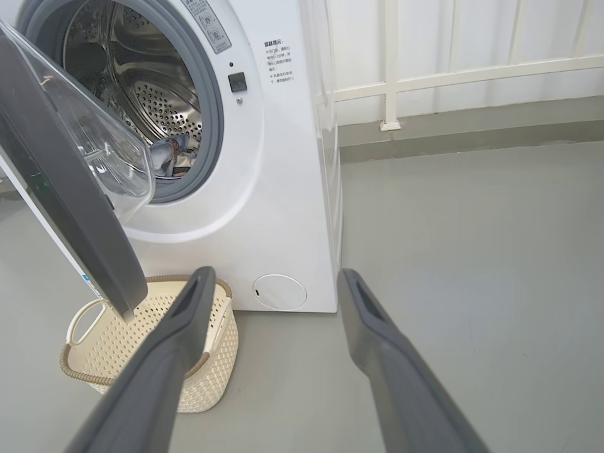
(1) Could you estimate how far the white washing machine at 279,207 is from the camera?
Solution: 481 millimetres
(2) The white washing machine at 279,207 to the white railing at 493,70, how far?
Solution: 1082 millimetres
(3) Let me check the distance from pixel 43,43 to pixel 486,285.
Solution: 857 millimetres
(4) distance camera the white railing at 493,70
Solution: 1129 millimetres
